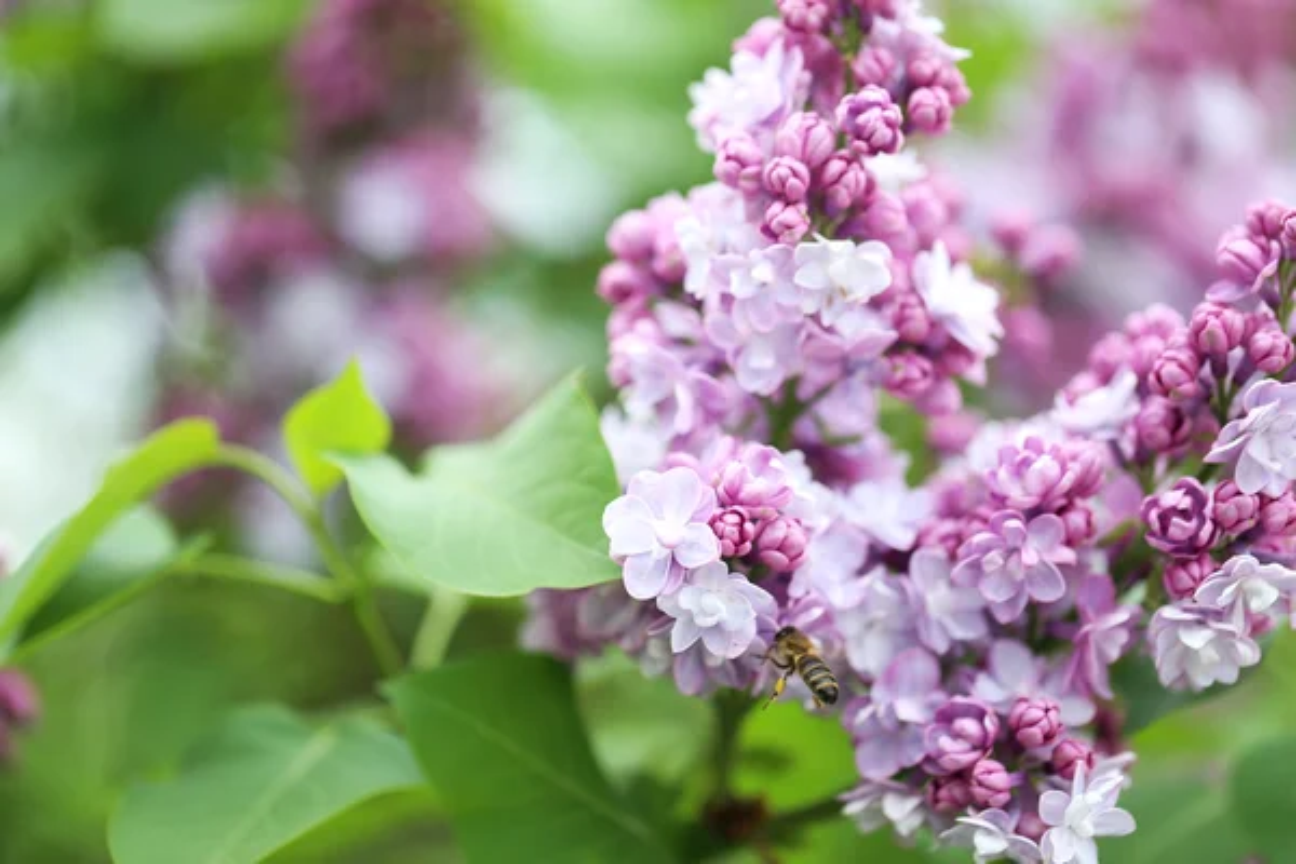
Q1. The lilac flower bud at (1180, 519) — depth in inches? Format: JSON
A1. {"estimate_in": 14.2}

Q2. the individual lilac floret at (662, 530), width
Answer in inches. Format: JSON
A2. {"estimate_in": 0.7}

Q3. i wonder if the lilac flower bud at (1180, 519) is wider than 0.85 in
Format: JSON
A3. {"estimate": false}

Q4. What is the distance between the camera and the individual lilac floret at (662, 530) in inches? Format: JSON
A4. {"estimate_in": 14.0}

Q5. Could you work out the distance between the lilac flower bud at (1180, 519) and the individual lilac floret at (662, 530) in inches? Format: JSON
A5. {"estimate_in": 3.0}

